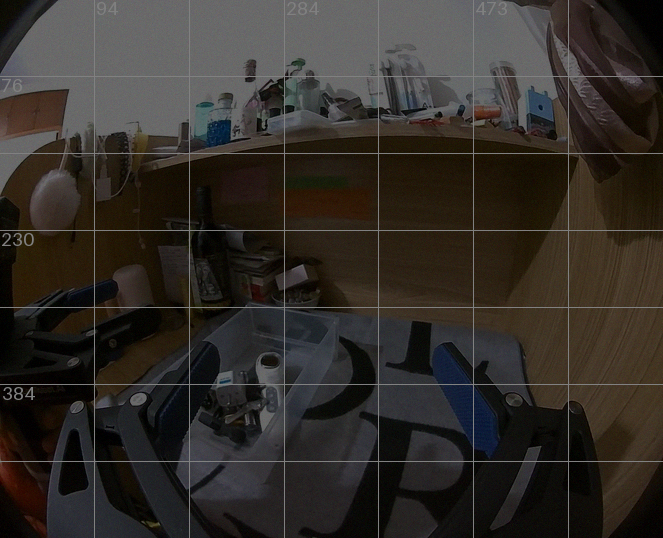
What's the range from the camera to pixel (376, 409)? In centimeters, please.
29.9 centimetres
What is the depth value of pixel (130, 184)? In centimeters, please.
41.2 centimetres
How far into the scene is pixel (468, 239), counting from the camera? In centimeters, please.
45.5 centimetres
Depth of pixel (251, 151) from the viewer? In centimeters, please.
34.5 centimetres
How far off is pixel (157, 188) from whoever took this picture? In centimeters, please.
48.7 centimetres
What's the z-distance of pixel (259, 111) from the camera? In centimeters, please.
35.5 centimetres
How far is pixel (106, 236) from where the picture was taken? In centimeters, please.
38.0 centimetres
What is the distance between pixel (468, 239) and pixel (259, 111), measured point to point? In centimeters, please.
46.0 centimetres
